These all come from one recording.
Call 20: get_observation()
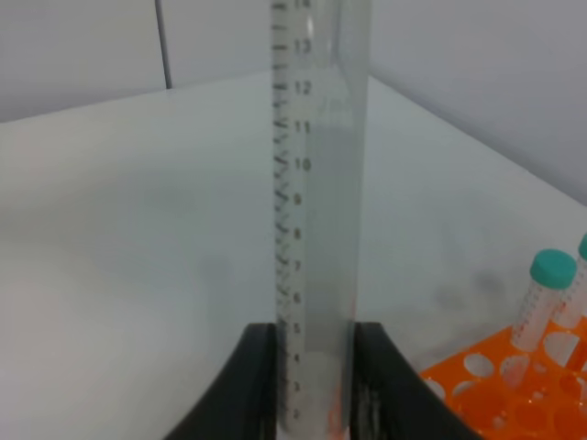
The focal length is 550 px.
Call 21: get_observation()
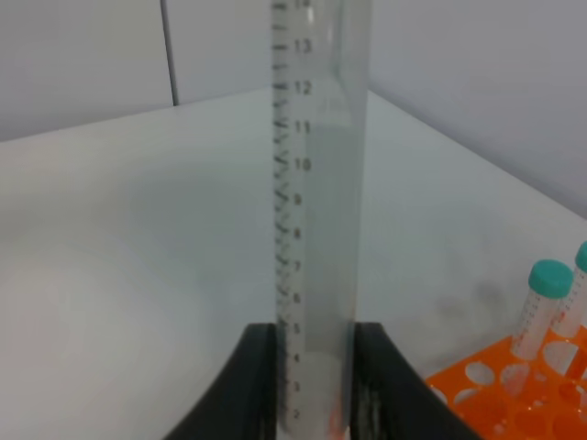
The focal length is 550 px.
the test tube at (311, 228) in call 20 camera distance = 10 cm
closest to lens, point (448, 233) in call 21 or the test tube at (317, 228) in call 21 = the test tube at (317, 228) in call 21
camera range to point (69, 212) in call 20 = 49 cm
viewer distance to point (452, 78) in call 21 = 65 cm
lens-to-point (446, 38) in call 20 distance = 63 cm
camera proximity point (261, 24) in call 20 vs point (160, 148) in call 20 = point (160, 148) in call 20
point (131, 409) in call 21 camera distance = 35 cm
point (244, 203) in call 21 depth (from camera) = 54 cm
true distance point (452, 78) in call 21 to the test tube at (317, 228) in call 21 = 60 cm
